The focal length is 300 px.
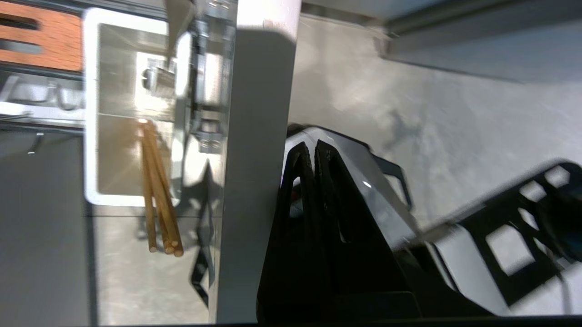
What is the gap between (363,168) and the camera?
2.218ft

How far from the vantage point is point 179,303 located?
0.929 metres
